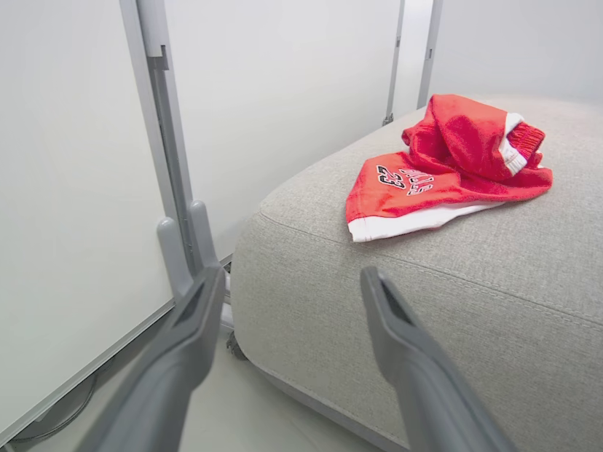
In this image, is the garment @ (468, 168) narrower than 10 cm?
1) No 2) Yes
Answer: 1)
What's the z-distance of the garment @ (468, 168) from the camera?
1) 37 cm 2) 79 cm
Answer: 1)
